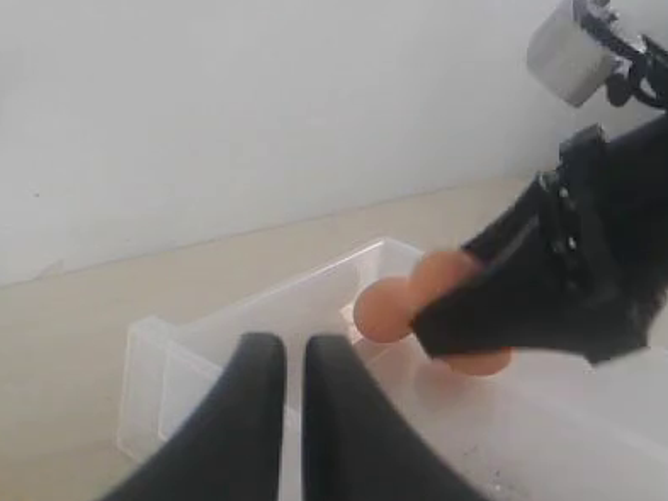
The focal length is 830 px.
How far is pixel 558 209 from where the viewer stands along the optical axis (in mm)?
364

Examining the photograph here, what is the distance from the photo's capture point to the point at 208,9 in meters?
0.608

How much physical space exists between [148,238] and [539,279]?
38.9 centimetres

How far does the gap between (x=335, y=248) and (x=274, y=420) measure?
2.126 feet

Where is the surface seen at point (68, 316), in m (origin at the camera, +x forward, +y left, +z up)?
(0.577, 0.183, -0.046)

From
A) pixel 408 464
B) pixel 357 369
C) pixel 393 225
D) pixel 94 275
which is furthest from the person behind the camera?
pixel 393 225

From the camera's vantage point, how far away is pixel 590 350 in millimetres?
365

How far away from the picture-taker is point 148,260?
2.204 ft

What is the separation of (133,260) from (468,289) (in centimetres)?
35.7

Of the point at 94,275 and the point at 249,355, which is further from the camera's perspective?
the point at 94,275

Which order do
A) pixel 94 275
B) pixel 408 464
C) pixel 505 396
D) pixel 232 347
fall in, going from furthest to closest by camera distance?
pixel 94 275
pixel 505 396
pixel 232 347
pixel 408 464

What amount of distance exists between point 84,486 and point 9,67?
27.2cm

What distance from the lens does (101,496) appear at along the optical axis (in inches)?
16.70

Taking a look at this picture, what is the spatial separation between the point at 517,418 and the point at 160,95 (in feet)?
1.109

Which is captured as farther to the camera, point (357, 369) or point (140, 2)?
point (140, 2)

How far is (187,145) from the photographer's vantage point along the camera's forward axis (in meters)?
0.653

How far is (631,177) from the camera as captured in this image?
34.6 centimetres

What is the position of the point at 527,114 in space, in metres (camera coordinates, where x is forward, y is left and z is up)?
(0.926, -0.214, 0.151)

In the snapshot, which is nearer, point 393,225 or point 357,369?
point 357,369

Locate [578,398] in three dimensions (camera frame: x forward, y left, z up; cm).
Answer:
(55.9, -15.9, -9.5)

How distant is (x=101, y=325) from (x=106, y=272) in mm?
80

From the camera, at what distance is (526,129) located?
36.98 inches

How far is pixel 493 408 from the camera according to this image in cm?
54.8
